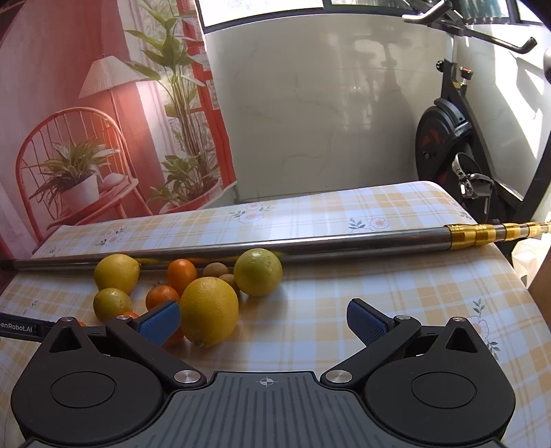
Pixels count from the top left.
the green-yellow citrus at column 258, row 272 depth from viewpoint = 0.239 meters
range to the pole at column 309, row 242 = 0.272 meters
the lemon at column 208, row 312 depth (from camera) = 0.199 meters
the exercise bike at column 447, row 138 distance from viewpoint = 0.707 meters
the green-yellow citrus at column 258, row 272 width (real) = 0.048 meters
